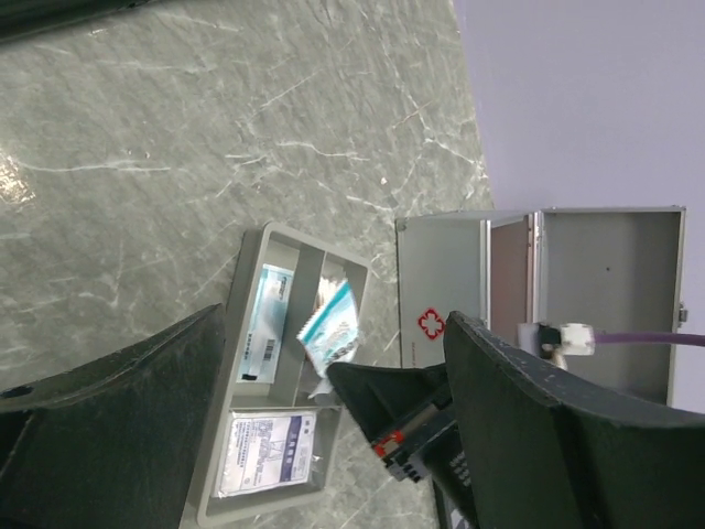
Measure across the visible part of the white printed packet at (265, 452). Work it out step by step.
Actual size: about 6.7 cm
Endpoints: (264, 412), (266, 489)
Size in the image = sqrt((266 - 264)^2 + (489 - 412)^2) = 77 px
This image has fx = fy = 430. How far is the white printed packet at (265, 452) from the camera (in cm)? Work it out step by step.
Depth = focal length * actual size / size in the image = 430 * 6.7 / 77 = 37.4 cm
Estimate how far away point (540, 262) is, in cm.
59.3
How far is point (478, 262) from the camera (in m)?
0.46
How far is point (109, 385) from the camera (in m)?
0.08
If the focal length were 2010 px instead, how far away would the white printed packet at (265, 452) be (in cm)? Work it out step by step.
Depth = focal length * actual size / size in the image = 2010 * 6.7 / 77 = 174.9 cm
